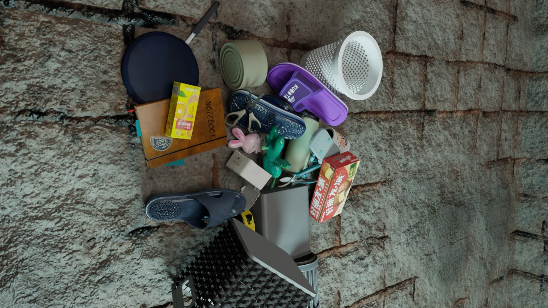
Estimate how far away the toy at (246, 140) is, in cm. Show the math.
Opposite edges: (228, 141), (261, 151)
Real size ≈ 9.8 cm
Size in the image = sqrt((261 - 228)^2 + (151 - 141)^2) = 34 px
Focal length ≈ 390 px
Depth = focal length * real size / size in the image = 390 * 9.8 / 34 = 112.4 cm
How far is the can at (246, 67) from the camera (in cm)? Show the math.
Opposite edges: (243, 40), (243, 89)
Real size ≈ 13.1 cm
Size in the image = 89 - 40 = 49 px
Depth = focal length * real size / size in the image = 390 * 13.1 / 49 = 104.3 cm
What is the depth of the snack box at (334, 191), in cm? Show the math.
Opposite edges: (346, 151), (320, 223)
Real size ≈ 25.1 cm
Size in the image = sqrt((346 - 320)^2 + (223 - 151)^2) = 77 px
Depth = focal length * real size / size in the image = 390 * 25.1 / 77 = 127.1 cm
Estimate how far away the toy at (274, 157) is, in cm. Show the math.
Opposite edges: (274, 126), (271, 188)
Real size ≈ 17.8 cm
Size in the image = sqrt((274 - 271)^2 + (188 - 126)^2) = 62 px
Depth = focal length * real size / size in the image = 390 * 17.8 / 62 = 112.0 cm
